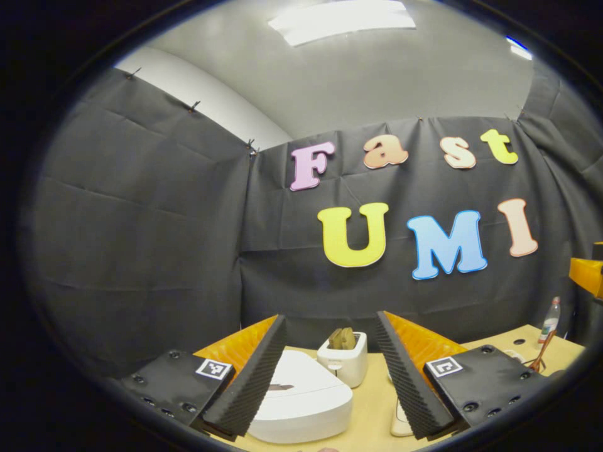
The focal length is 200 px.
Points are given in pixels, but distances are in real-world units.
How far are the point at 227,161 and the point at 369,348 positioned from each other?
5.094 ft

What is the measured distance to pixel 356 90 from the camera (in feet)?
6.453

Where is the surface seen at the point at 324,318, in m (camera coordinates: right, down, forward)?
(0.098, 0.505, 0.866)

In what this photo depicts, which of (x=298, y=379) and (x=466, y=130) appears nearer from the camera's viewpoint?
(x=298, y=379)

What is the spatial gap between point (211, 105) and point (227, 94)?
19.01 inches

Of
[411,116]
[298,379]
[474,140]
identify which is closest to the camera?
[298,379]

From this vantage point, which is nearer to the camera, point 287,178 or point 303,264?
point 303,264

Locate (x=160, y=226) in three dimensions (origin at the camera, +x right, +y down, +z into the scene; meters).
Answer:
(-0.690, 0.002, 0.801)

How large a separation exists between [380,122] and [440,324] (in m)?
1.336

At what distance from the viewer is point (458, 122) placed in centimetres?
77.2

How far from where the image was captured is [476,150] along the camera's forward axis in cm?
68.4

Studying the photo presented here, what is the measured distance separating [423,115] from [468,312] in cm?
257.8

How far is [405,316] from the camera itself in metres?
0.702

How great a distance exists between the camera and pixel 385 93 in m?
1.802

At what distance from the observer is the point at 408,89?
1574 mm

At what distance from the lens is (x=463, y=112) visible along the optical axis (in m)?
1.447

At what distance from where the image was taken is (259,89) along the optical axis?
2315mm
